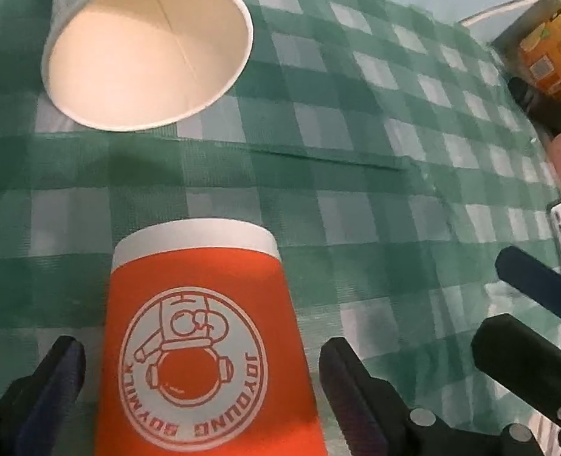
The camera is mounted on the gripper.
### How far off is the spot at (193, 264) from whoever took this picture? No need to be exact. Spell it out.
Ten centimetres.

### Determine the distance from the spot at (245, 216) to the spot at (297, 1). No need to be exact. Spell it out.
Eighteen centimetres.

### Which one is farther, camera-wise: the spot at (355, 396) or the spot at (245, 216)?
The spot at (245, 216).

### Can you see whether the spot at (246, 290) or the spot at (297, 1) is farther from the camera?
The spot at (297, 1).

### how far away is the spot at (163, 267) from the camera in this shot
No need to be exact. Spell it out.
Ten centimetres.

